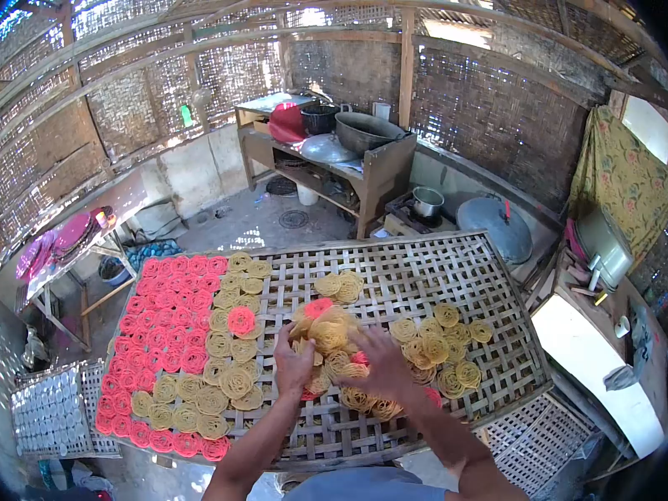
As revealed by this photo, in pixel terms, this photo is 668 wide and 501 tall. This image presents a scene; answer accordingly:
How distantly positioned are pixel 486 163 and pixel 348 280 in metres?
1.32

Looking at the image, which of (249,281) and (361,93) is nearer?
(249,281)

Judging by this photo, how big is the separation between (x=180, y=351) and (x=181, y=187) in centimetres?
190.3

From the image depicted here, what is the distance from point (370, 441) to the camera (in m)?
0.39

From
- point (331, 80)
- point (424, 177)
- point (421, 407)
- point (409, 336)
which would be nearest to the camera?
point (421, 407)

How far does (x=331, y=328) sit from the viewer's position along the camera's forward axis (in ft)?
1.60

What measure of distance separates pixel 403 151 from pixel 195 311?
130.3 centimetres

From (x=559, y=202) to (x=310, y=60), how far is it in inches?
81.58

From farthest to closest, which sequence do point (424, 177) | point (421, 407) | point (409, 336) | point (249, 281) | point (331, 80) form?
point (331, 80) → point (424, 177) → point (249, 281) → point (409, 336) → point (421, 407)

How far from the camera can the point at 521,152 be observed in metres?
1.08

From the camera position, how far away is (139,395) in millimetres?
384

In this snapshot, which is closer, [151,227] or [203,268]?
[203,268]

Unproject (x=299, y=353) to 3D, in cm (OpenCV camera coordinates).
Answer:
(-6.1, 19.1, 44.5)

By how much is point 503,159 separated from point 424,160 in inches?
21.03

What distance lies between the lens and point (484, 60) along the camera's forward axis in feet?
2.98

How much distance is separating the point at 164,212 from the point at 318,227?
1.34 metres

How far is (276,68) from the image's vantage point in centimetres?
185.3

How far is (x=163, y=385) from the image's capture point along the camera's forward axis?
1.376 ft

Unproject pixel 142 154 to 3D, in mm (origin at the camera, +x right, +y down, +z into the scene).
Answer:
(-1516, -772, 1520)

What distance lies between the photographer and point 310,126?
1.62 m

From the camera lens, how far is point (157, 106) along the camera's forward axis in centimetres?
134.7

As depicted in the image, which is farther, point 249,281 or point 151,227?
point 151,227

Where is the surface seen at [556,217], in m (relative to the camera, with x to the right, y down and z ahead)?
(1.260, -0.176, 1.021)
